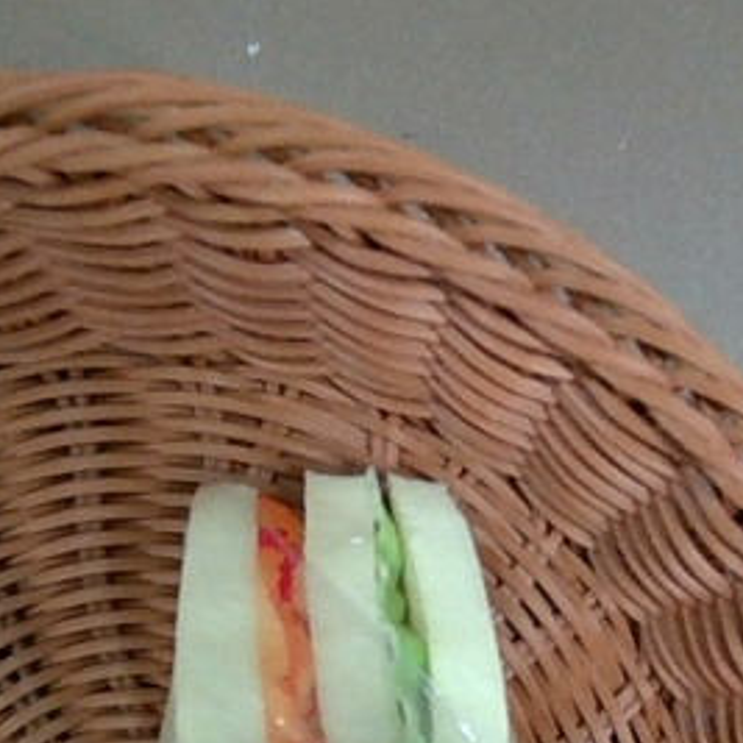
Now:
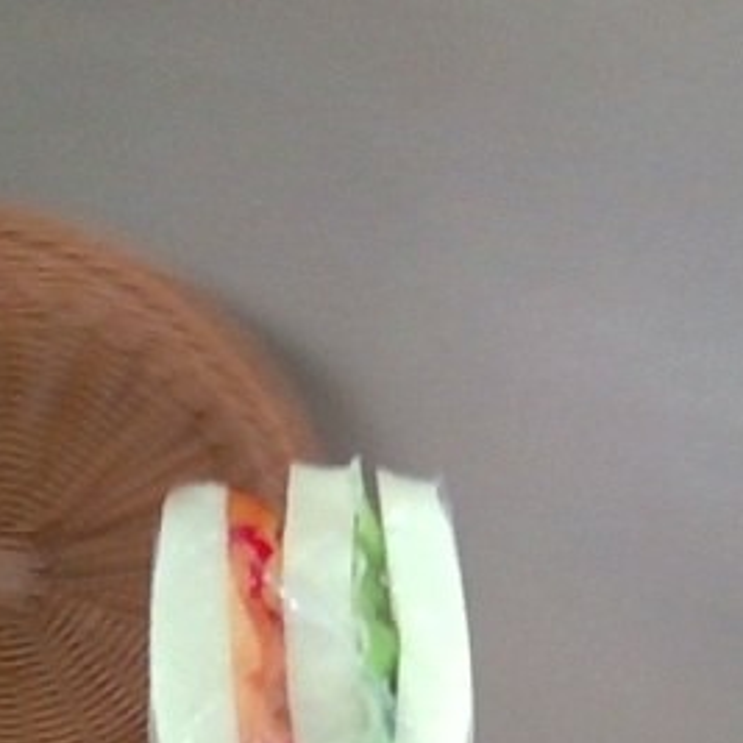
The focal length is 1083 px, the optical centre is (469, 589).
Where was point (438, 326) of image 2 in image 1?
out of view
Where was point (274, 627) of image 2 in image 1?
moved
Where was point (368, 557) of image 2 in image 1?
moved
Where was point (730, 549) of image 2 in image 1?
out of view
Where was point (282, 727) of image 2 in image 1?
moved
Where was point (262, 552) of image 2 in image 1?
moved
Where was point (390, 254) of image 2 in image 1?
out of view
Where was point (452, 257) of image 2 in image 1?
out of view
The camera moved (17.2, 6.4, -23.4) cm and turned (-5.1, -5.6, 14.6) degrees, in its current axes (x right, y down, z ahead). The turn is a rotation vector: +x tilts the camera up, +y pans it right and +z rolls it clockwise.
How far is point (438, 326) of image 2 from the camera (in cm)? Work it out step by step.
In image 1: out of view, so can't triangulate
Estimated depth ≈ 44.4 cm
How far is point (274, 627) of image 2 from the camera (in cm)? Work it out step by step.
In image 1: it moved, so can't triangulate
Estimated depth ≈ 17.1 cm
